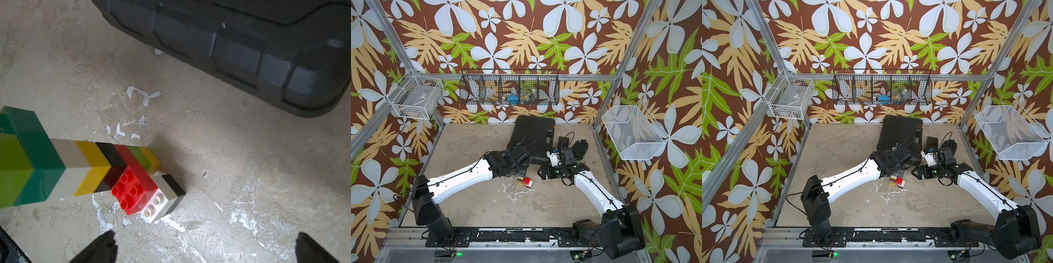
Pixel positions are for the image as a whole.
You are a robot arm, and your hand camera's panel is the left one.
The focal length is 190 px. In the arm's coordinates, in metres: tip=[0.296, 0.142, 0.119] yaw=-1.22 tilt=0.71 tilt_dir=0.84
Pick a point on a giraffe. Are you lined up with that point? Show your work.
Giraffe: at (57, 170)
Spot straight below the gripper: (242, 205)
Offset right in the picture ~ -0.103 m
Offset up in the picture ~ 0.033 m
Picture right, in the arm's axes = (cos(yaw), sin(yaw)) = (cos(-1.22), sin(-1.22)) = (0.344, -0.939)
Picture up, in the arm's axes = (-sin(yaw), cos(yaw)) = (0.939, 0.344)
Move = offset right * picture right + offset up * picture up = -0.103 * (0.344, -0.939) + 0.033 * (0.939, 0.344) = (-0.004, 0.108) m
Target = tip + move = (0.296, 0.142) + (-0.004, 0.108) = (0.292, 0.250) m
Distance to move = sqrt((-0.004)**2 + 0.108**2) = 0.108 m
Lined up (within 0.02 m)? 0.108 >= 0.02, so no
